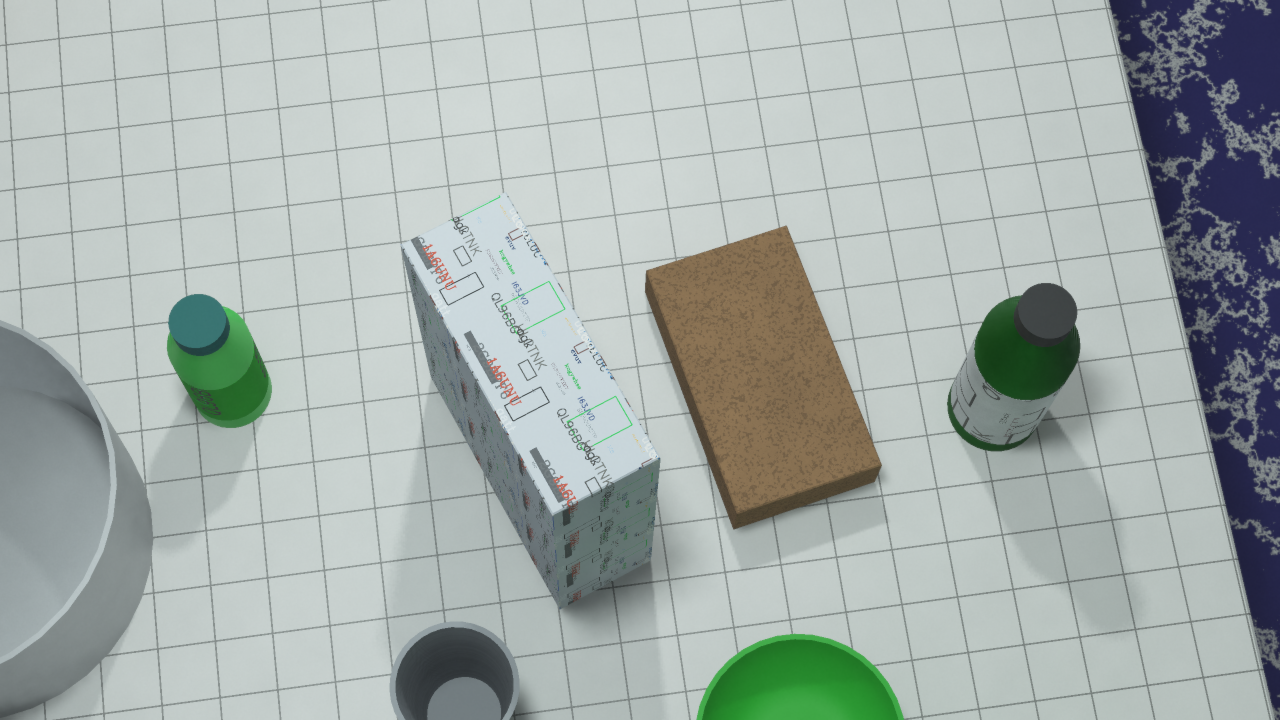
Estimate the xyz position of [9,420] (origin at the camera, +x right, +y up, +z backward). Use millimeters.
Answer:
(-357, -34, -1268)

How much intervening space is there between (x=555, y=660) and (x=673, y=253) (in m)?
0.250

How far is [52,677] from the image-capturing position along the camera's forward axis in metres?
1.187

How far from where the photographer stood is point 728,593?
4.094 feet

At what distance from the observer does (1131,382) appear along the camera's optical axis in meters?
1.291

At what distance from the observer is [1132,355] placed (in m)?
1.296

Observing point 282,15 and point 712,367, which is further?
point 282,15

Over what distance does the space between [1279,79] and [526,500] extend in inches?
52.19

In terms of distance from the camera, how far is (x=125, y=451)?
121.7 cm

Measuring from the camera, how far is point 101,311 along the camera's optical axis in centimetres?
129.4

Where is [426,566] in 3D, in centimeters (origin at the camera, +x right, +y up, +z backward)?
(-11.9, -11.5, -125.0)

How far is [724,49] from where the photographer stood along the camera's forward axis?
135.4 centimetres

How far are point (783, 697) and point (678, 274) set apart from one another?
0.244 m

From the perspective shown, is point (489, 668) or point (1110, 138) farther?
point (1110, 138)

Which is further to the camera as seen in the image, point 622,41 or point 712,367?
point 622,41

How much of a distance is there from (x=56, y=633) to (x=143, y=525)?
10.3 centimetres

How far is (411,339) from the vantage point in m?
1.292
